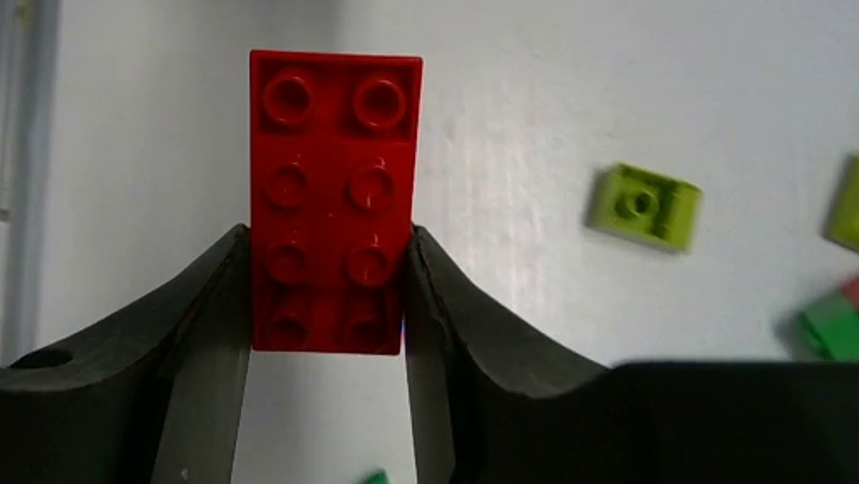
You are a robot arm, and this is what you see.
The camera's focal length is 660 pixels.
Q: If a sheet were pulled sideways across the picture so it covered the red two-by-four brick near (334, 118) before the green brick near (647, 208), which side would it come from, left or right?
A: left
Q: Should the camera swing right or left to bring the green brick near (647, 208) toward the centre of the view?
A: right
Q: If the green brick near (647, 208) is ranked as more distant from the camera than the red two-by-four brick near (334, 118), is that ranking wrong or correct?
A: correct
